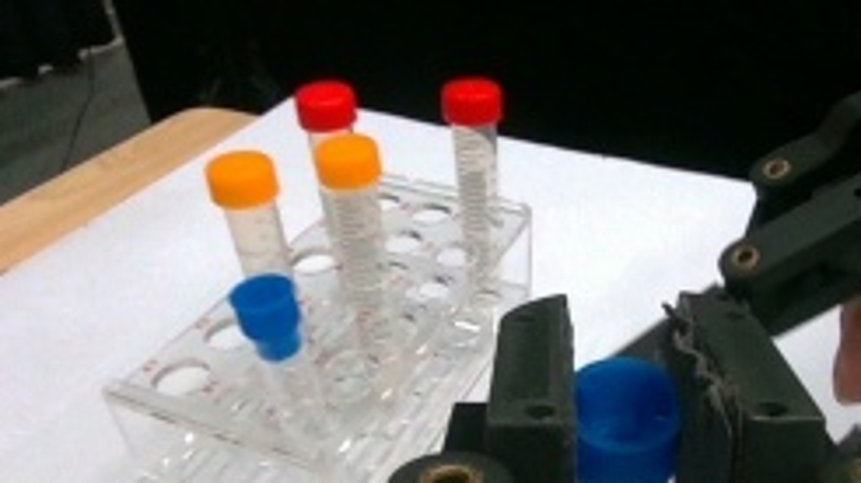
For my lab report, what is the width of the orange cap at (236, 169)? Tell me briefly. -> roughly 0.02 meters
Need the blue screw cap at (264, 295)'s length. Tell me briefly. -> Looks like 0.02 meters.
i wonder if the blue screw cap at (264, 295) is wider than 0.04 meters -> nope
